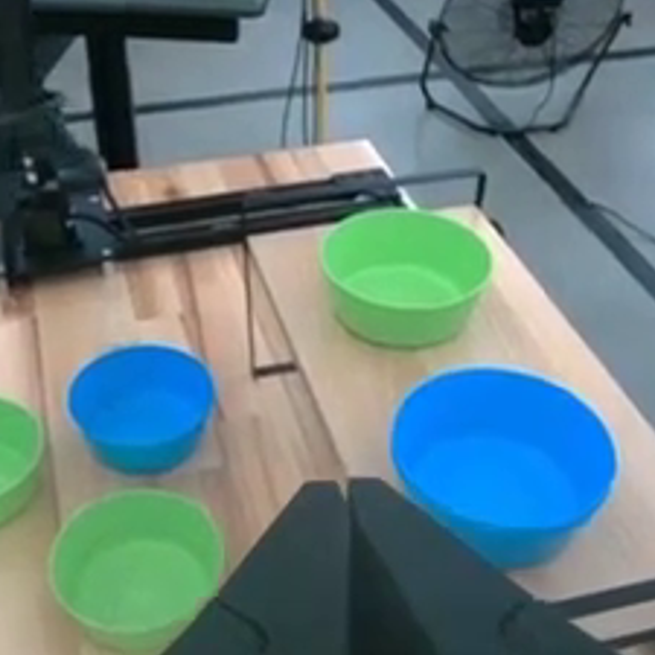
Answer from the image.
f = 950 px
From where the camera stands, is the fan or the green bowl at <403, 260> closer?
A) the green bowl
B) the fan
A) the green bowl
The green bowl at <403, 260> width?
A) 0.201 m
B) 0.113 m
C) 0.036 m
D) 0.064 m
B) 0.113 m
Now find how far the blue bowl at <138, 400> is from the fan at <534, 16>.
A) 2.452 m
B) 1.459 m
A) 2.452 m
